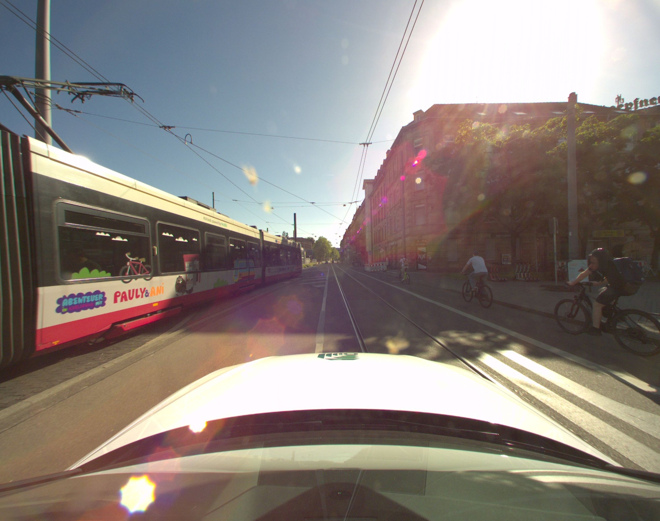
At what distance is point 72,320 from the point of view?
377 centimetres

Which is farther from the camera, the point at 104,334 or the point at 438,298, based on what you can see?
the point at 438,298

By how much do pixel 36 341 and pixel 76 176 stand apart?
2473 mm

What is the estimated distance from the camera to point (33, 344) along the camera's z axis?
3341 mm

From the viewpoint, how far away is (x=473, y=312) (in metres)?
7.08

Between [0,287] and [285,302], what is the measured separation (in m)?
6.69

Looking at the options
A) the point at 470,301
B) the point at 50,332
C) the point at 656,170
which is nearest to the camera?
the point at 50,332

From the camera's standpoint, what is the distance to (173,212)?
6314 millimetres

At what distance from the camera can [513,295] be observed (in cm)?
918

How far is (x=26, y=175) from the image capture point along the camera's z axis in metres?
3.34

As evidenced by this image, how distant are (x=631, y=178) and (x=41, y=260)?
103ft

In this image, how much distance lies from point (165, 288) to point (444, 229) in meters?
24.6

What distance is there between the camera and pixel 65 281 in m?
3.69

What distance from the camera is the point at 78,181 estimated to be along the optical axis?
399 centimetres

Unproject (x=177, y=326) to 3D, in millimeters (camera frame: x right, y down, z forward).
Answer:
(-3718, 1571, 5825)

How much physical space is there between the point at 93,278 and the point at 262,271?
9.65 meters

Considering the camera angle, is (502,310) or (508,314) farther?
(502,310)

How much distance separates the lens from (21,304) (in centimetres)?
320

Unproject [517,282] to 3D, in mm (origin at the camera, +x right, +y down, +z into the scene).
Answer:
(10380, 1328, 14017)

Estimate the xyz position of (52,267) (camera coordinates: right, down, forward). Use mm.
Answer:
(-4149, 122, 3630)

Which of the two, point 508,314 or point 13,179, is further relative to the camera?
point 508,314

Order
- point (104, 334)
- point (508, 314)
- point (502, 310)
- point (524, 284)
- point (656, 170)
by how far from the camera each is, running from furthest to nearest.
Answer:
point (656, 170)
point (524, 284)
point (502, 310)
point (508, 314)
point (104, 334)

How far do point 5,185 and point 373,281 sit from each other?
16306 millimetres
